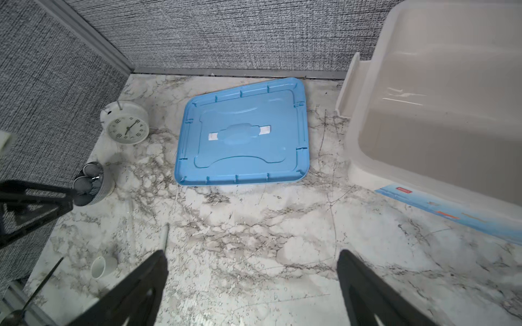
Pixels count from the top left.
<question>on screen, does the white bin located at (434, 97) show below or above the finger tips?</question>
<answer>Above.</answer>
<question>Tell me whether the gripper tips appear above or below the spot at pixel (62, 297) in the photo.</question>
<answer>Above.</answer>
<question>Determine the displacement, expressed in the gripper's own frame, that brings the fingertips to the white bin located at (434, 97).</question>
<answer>Right by 34.2 cm, up by 2.6 cm, forward by 28.5 cm.</answer>
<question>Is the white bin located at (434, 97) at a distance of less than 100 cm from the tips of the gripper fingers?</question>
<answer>Yes.</answer>
